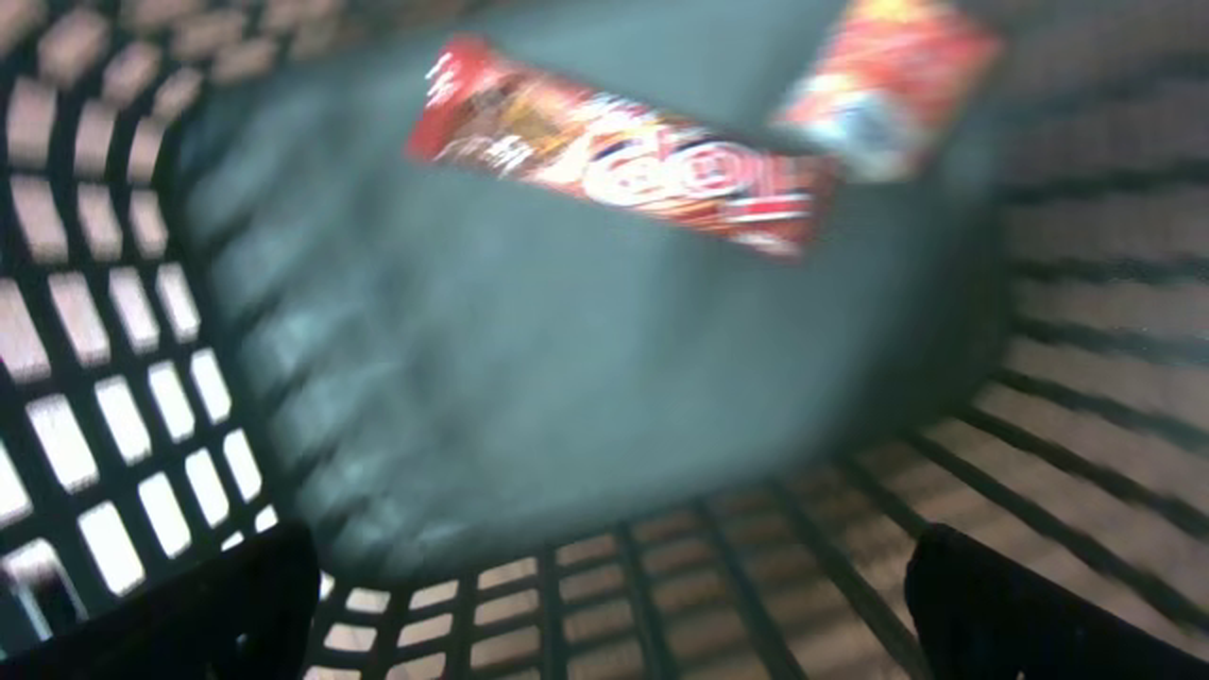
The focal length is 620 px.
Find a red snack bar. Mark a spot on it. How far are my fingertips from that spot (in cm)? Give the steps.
Where the fingertips would meet: at (602, 557), depth ≈ 9.5 cm
Red snack bar: at (518, 123), depth ≈ 25.5 cm
Forward = object depth − fingertip depth = 25.5 − 9.5 = 16.0 cm
Right of the fingertips ≈ -3.6 cm
Down from the fingertips ≈ -12.4 cm
Total distance = √(forward² + right² + down²) = √(16.0² + (-3.6)² + (-12.4)²) = 20.6 cm
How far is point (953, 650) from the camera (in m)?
0.09
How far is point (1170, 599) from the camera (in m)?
0.18
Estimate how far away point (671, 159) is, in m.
0.26
